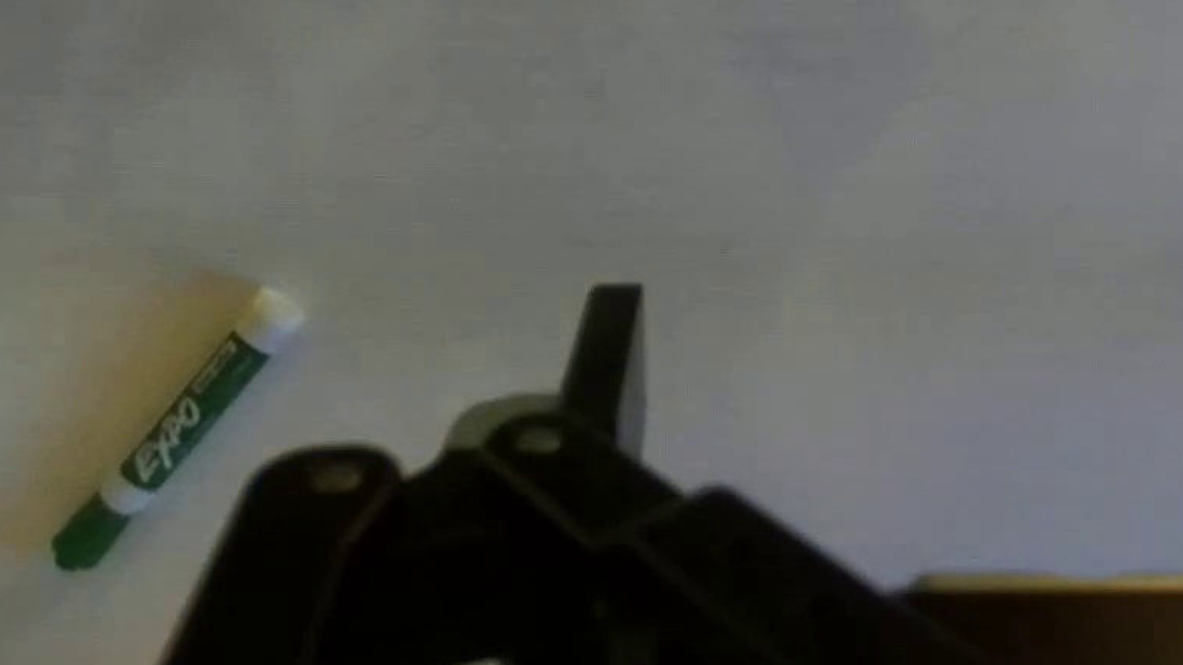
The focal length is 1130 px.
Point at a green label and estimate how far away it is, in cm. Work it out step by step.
Position in the image: (234, 359)
Edge pixels: (134, 484), (249, 344)
Apparent span = √((249 - 134)² + (484 - 344)²) = 181 px
Real span ≈ 6.4 cm
Distance from the camera = focal length × real span / apparent span = 1130 × 6.4 / 181 = 40.0 cm
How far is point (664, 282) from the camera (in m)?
0.441
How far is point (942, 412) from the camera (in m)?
0.458
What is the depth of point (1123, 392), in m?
0.468
